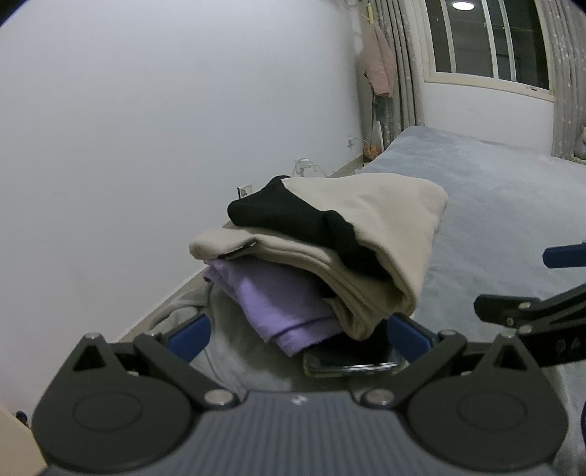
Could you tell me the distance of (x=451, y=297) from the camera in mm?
312

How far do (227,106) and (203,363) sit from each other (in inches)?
46.54

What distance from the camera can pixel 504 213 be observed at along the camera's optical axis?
1.614 feet

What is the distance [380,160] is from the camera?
91.0 centimetres

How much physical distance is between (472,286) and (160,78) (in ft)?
3.702

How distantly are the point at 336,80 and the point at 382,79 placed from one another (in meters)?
0.430

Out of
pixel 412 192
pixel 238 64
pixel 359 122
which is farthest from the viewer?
pixel 359 122

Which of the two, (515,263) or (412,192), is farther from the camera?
(515,263)

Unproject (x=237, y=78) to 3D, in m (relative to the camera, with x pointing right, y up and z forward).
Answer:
(-0.300, 0.828, 1.085)

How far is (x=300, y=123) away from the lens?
158.3 cm

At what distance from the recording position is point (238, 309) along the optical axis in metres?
0.262

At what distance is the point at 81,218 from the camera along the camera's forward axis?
0.670 metres

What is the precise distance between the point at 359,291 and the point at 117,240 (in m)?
0.924

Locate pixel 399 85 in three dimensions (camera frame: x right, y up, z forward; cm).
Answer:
(93.0, 155.6, 208.2)

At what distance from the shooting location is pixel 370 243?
6.73 inches

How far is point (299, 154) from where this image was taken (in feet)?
5.401

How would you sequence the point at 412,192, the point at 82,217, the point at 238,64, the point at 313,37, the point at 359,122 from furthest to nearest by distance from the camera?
the point at 359,122
the point at 313,37
the point at 238,64
the point at 82,217
the point at 412,192

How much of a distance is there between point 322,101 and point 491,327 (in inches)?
75.53

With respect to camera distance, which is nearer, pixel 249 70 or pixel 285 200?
pixel 285 200

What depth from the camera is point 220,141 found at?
1116 mm

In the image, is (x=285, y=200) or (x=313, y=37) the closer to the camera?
(x=285, y=200)

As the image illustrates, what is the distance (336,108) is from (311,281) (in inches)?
83.07

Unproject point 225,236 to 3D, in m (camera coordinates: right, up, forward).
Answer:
(-0.070, 0.014, 0.250)
